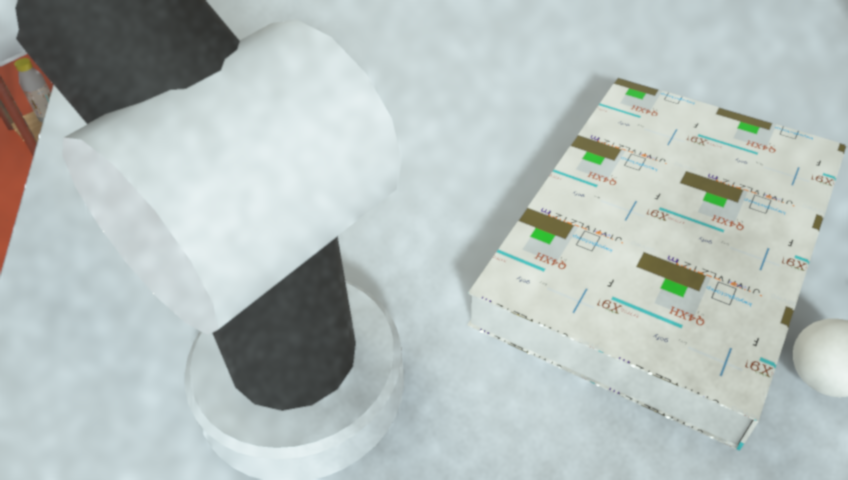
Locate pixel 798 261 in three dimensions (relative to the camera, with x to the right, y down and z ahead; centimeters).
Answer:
(22.3, 1.3, 43.4)

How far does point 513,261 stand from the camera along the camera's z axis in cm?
44.0

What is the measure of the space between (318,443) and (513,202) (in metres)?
0.23

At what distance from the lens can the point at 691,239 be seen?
1.470ft

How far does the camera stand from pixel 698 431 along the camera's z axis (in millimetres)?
397

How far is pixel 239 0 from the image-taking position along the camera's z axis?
720mm

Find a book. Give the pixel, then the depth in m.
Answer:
(665, 256), 0.439 m

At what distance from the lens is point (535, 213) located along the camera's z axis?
1.531 ft

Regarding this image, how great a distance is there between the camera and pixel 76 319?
1.513 feet

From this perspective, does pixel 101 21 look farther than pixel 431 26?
No

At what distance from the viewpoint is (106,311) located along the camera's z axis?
1.525 feet

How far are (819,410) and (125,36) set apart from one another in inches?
15.49

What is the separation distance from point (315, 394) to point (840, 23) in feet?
1.94

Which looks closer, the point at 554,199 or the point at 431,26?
the point at 554,199

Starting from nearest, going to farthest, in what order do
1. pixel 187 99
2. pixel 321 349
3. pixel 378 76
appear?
pixel 187 99 → pixel 321 349 → pixel 378 76

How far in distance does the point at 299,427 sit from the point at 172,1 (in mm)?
209

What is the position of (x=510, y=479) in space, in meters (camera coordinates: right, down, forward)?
(0.045, 0.126, 0.383)

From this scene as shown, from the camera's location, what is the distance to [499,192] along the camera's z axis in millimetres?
528
